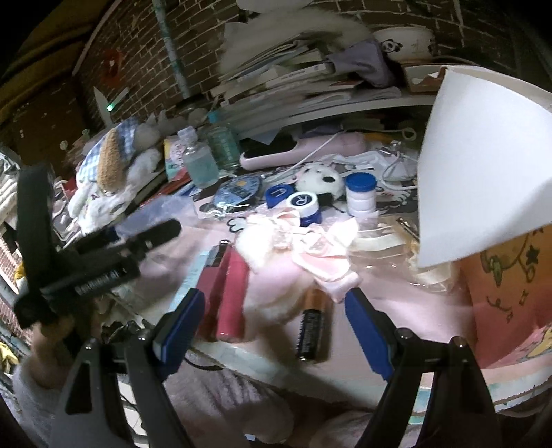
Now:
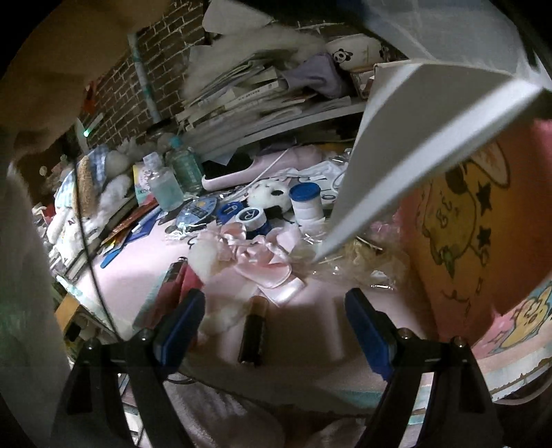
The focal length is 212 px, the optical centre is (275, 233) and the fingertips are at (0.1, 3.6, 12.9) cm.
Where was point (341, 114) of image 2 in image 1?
[391, 105]
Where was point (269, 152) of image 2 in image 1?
[313, 135]
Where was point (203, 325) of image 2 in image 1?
[254, 317]
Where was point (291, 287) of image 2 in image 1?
[348, 282]
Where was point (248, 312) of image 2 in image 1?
[304, 305]
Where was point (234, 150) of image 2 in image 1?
[278, 130]
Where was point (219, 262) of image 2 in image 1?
[273, 249]
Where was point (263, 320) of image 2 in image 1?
[322, 315]
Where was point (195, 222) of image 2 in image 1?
[236, 203]
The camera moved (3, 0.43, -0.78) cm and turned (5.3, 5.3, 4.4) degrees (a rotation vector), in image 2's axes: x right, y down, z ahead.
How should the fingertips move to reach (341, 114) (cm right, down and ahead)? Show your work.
In image 1: (391, 105)
Lens distortion: too large to triangulate
Estimated depth ≈ 25.5 cm
Right of the camera ≈ 9.2 cm
Down from the camera ≈ -16.8 cm
From the fingertips = (right, down, depth) - fingertips = (9.2, -16.8, 25.5) - (0.1, 3.6, 12.9) = (9.1, -20.4, 12.6) cm
Between the fingers? no
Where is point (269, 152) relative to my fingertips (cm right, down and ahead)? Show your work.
In image 1: (313, 135)
Lens distortion: too large to triangulate
Estimated depth ≈ 32.9 cm
Right of the camera ≈ -1.0 cm
Down from the camera ≈ -13.2 cm
From the fingertips = (right, down, depth) - fingertips = (-1.0, -13.2, 32.9) - (0.1, 3.6, 12.9) = (-1.1, -16.8, 20.0) cm
Between the fingers? no
